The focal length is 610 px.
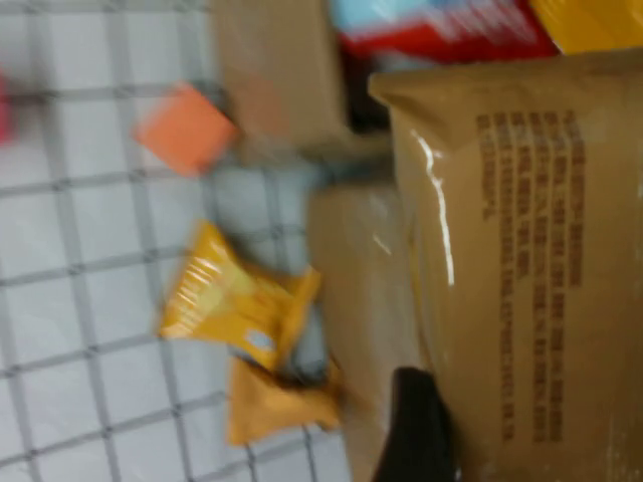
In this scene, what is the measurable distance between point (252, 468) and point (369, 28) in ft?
0.92

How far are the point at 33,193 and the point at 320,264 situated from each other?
17.0 centimetres

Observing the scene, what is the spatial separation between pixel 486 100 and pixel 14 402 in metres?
0.33

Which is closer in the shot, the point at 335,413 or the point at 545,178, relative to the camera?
the point at 545,178

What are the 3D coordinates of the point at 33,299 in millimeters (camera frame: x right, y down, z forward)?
(-157, 25, 338)

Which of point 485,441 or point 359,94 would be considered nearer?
point 485,441

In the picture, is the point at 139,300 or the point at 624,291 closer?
the point at 624,291

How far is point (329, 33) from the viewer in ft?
0.81

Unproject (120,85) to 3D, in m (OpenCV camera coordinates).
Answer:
(-0.115, -0.097, 0.354)

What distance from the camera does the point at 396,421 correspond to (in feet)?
0.31

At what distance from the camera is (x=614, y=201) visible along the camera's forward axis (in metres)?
0.09

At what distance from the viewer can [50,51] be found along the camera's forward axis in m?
0.34

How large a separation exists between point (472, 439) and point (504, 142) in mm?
50

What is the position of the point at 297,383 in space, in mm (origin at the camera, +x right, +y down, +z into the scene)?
(-14, 85, 402)

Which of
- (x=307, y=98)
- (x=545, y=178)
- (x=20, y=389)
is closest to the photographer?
(x=545, y=178)

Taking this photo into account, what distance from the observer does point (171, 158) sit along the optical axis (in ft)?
1.12

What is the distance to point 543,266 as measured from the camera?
94 millimetres

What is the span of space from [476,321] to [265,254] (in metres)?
0.30

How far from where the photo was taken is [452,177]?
3.55 inches

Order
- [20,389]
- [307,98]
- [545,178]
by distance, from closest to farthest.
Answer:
[545,178]
[307,98]
[20,389]

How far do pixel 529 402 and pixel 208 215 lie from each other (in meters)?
0.30

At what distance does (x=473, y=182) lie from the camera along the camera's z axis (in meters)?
0.09

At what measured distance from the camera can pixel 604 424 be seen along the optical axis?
0.335 feet
